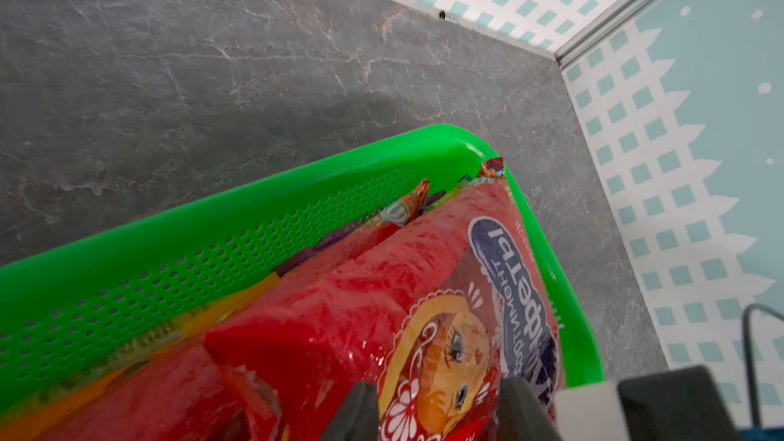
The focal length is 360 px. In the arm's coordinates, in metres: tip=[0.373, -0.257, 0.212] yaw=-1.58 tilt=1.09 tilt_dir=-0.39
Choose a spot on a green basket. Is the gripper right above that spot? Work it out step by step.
Green basket: at (18, 326)
Where the gripper would land: (261, 406)
Error right in the image: about -0.109 m
Error up in the image: about 0.024 m
Image right, in the arm's axes = (cos(yaw), sin(yaw)) = (cos(-1.58), sin(-1.58)) = (-0.009, -1.000)
Image up, in the arm's axes = (-sin(yaw), cos(yaw)) = (1.000, -0.009)
Move = error right * image right + error up * image up = -0.109 * (-0.009, -1.000) + 0.024 * (1.000, -0.009) = (0.025, 0.109) m
Target = tip + move = (0.373, -0.257) + (0.025, 0.109) = (0.398, -0.148) m
Distance to move = sqrt(0.025^2 + 0.109^2) = 0.112 m
Lined up (within 0.02 m)? 0.112 >= 0.02, so no
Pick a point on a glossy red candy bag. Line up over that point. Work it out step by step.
Glossy red candy bag: at (430, 318)
Where the gripper would land: (261, 406)
Error right in the image: about 0.022 m
Error up in the image: about 0.029 m
Image right, in the arm's axes = (cos(yaw), sin(yaw)) = (cos(-1.58), sin(-1.58)) = (-0.009, -1.000)
Image up, in the arm's axes = (-sin(yaw), cos(yaw)) = (1.000, -0.009)
Move = error right * image right + error up * image up = 0.022 * (-0.009, -1.000) + 0.029 * (1.000, -0.009) = (0.029, -0.022) m
Target = tip + move = (0.373, -0.257) + (0.029, -0.022) = (0.402, -0.279) m
Distance to move = sqrt(0.029^2 + (-0.022)^2) = 0.036 m
Lined up already (within 0.02 m)? 0.036 >= 0.02, so no
